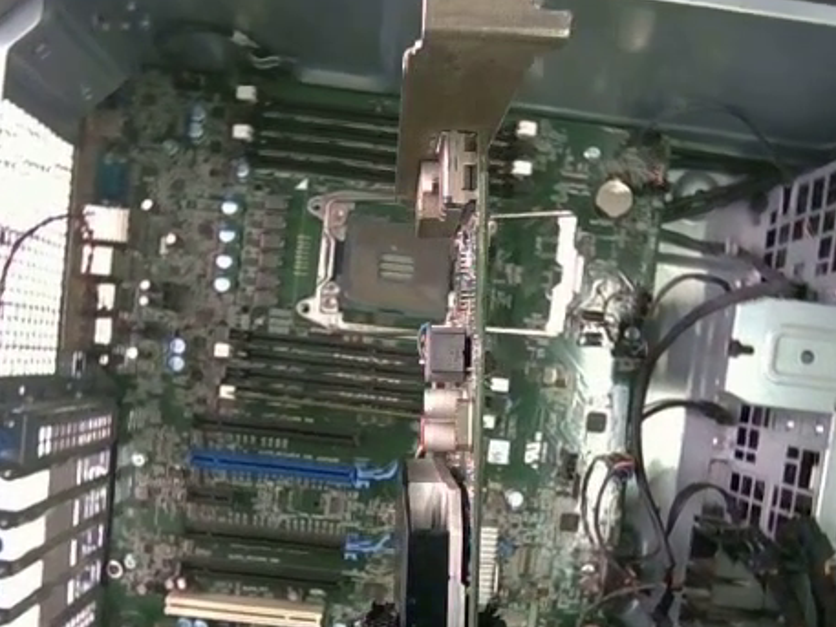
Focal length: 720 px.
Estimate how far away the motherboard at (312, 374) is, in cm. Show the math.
True size ≈ 29.0 cm
Opposite edges: (100, 363), (626, 392)
Size in the image = sqrt((626 - 100)^2 + (392 - 363)^2) = 527 px
Depth = focal length * true size / size in the image = 720 * 29.0 / 527 = 39.6 cm
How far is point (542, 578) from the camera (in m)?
0.409
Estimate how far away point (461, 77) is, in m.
0.124
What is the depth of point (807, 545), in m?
0.322
